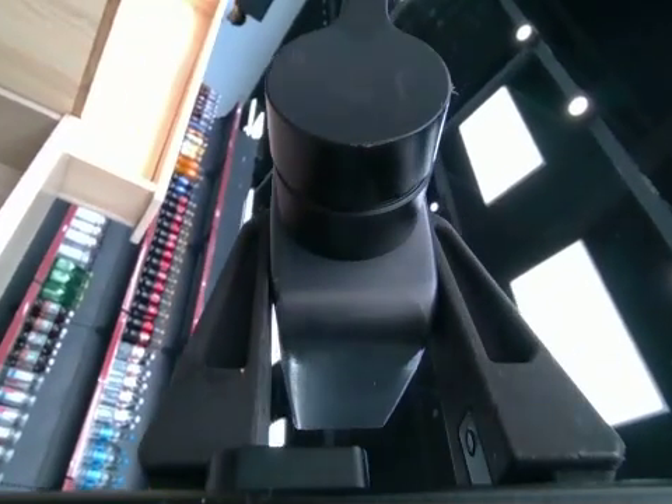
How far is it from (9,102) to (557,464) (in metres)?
0.86

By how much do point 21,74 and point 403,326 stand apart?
80.2 centimetres

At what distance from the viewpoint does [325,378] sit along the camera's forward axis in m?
0.12

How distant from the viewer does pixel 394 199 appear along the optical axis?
0.09 meters

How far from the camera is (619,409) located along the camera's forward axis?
2.03m

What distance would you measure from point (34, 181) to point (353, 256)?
25.32 inches

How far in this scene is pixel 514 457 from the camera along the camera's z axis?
0.223 ft

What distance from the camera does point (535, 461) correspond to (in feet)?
0.22

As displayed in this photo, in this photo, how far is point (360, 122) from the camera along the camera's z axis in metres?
0.07

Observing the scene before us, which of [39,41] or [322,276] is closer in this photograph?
[322,276]

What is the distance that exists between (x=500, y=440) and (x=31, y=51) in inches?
31.84

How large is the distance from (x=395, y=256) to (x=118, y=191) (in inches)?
33.83

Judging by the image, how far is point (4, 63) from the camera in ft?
2.12

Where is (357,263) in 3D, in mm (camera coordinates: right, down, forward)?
(5, 3, 101)

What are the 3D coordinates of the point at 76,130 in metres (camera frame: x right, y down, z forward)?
(-0.417, -0.195, 0.700)

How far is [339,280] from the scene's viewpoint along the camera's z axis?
99 millimetres

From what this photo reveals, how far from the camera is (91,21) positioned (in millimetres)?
618

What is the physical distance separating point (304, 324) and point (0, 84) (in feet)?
2.66

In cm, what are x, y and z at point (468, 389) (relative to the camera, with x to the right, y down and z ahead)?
(2.4, 2.5, 8.5)
